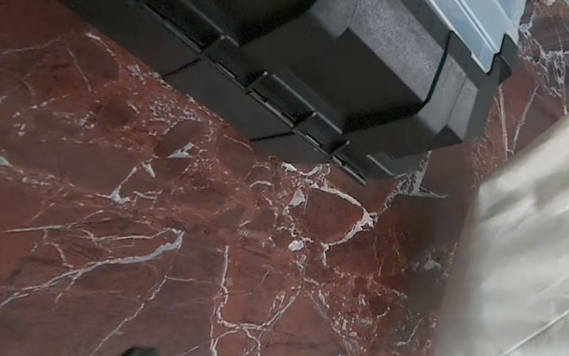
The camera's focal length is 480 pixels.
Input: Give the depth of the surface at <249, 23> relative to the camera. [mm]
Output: 213
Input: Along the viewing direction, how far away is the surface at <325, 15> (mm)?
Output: 183
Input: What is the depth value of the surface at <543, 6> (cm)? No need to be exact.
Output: 63
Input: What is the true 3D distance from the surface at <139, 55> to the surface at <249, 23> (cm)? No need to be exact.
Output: 11
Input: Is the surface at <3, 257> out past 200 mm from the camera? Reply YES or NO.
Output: YES
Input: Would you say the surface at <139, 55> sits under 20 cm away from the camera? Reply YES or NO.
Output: NO
